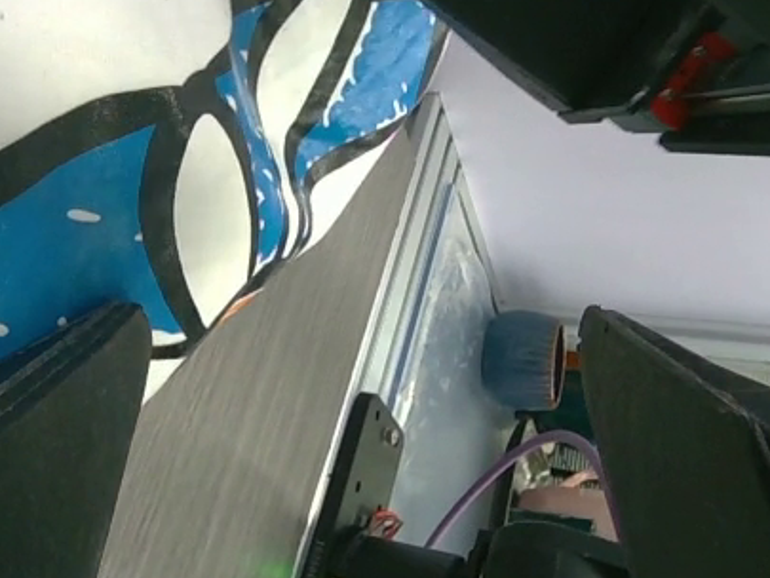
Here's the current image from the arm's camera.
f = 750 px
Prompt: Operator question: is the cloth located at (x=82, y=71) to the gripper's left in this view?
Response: Yep.

